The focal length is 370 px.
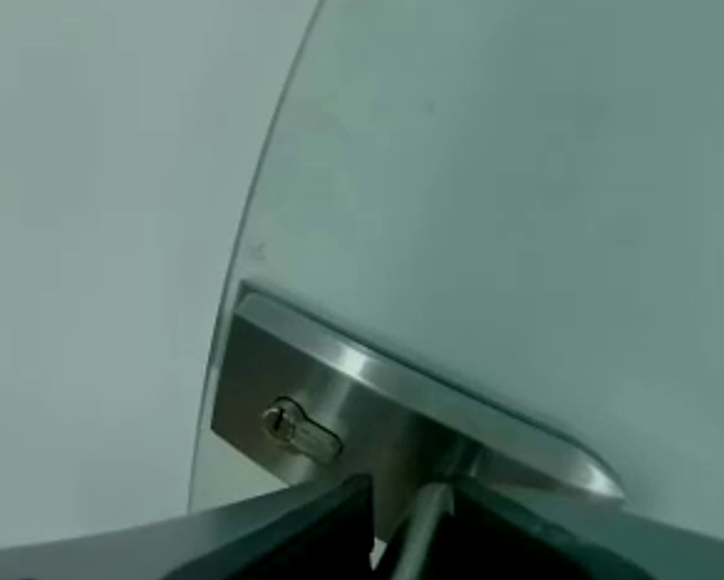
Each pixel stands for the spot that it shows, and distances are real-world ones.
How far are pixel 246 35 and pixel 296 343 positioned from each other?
0.457ft

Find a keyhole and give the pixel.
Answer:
(296, 430)

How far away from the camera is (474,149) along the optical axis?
114 mm

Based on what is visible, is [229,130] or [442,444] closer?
[442,444]

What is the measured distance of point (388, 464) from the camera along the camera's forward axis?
0.421 feet

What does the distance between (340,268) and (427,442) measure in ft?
0.24

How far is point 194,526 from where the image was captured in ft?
0.23

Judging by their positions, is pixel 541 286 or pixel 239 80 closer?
pixel 541 286

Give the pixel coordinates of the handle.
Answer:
(412, 558)

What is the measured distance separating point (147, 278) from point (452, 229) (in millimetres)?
151

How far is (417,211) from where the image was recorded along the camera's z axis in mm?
127

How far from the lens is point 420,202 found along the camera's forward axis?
0.414ft

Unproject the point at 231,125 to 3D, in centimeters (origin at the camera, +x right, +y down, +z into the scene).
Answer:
(-6.2, -7.6, 16.4)

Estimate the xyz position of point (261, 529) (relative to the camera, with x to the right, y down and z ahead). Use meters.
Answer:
(-0.022, 0.050, 0.071)

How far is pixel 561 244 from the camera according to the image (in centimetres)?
10.5

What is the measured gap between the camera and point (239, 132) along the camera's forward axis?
16.5cm

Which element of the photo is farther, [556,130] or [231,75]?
[231,75]

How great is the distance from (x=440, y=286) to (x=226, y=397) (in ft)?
0.33

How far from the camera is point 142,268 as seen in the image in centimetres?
17.8

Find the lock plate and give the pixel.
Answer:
[340,400]
